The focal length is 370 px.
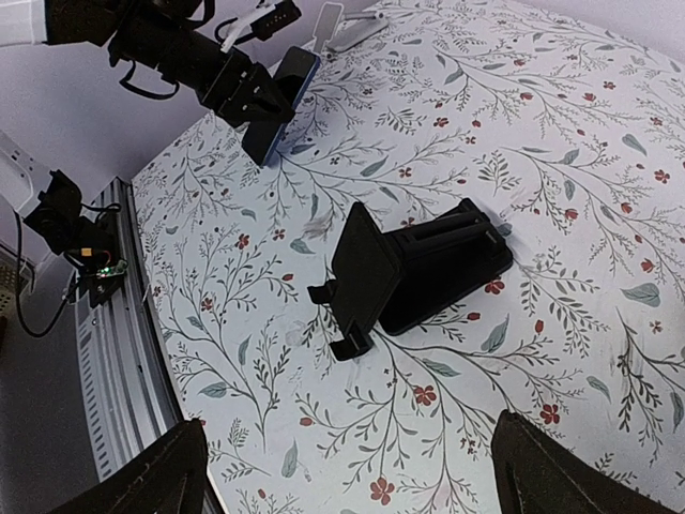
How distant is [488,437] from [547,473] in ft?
0.547

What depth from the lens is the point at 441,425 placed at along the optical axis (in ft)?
0.725

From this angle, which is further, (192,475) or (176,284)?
(176,284)

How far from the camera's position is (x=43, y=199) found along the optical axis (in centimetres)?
35.5

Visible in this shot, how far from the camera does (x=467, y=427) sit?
214mm

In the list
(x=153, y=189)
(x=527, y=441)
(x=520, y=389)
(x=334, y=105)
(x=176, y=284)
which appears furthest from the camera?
(x=153, y=189)

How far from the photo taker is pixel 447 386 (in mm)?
234

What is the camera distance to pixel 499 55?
397 millimetres

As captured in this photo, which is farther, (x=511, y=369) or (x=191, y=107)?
(x=191, y=107)

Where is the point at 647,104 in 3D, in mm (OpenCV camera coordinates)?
(330, -164, 278)

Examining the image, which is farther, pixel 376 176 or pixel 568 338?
pixel 376 176

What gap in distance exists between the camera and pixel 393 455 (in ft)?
0.726

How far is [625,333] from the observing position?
7.83 inches

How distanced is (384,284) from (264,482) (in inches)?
7.08

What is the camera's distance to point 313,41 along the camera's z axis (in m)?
0.601

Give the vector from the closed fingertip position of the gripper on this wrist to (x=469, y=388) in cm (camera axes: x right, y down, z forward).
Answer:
(8.4, 3.8, 13.4)

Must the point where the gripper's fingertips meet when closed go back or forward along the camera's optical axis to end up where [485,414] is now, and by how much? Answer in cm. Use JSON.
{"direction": "forward", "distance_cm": 12.0}

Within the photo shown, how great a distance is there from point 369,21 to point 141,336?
60.7cm

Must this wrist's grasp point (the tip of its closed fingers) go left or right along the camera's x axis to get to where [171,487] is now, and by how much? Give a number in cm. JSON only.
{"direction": "left", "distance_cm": 4.5}

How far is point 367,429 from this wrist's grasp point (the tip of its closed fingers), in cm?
16.1

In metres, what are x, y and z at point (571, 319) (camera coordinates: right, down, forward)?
(0.161, 0.046, 0.221)

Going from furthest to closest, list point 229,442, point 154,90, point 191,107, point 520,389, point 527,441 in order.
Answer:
point 191,107 > point 154,90 > point 229,442 > point 520,389 > point 527,441

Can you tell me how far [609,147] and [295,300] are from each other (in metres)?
0.331

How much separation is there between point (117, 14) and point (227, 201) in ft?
0.834

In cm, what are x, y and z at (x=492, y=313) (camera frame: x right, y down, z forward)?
(10.8, 4.2, 24.7)

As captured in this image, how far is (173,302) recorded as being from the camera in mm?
374

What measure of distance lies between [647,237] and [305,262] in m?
0.301
